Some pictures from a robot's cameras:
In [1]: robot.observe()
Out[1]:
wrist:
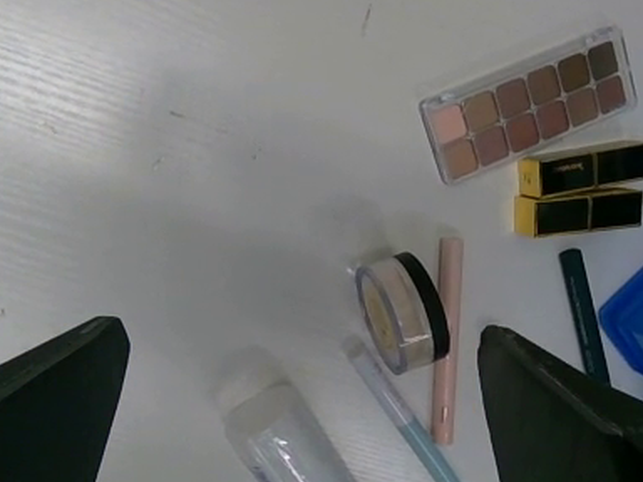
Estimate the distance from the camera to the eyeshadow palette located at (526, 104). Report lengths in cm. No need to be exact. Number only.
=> 38
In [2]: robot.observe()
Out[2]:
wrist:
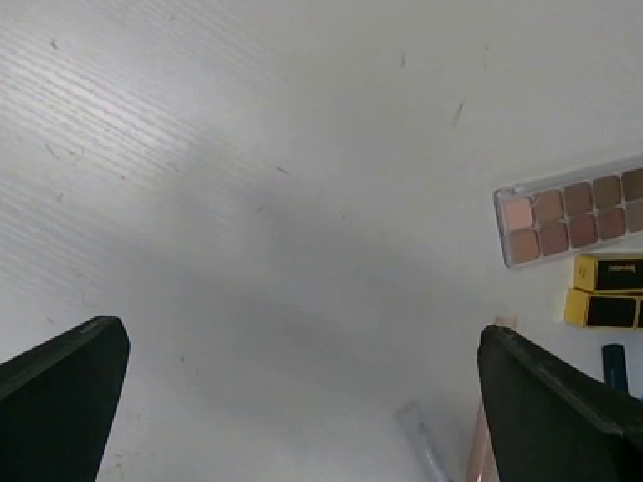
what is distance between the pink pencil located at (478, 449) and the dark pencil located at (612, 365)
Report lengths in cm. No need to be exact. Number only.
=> 11
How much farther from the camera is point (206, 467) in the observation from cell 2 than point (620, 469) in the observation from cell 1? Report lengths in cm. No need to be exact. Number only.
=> 31
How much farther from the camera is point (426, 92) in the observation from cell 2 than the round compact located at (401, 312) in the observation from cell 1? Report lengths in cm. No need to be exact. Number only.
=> 6
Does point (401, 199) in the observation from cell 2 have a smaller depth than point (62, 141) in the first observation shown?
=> no
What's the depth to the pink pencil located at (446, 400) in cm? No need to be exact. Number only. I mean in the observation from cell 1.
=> 40
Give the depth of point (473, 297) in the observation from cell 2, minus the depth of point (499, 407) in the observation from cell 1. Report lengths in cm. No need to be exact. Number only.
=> 28
